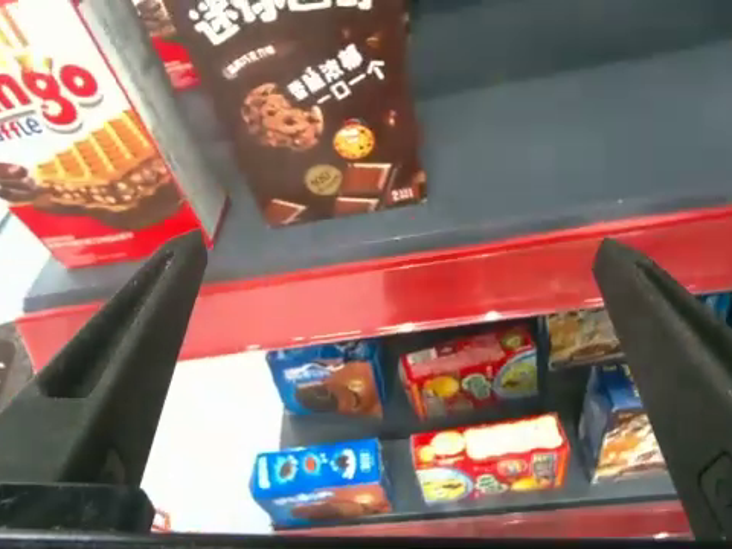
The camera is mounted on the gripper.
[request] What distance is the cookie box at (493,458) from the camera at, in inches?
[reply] 17.7in
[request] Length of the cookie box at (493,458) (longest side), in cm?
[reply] 13.8cm
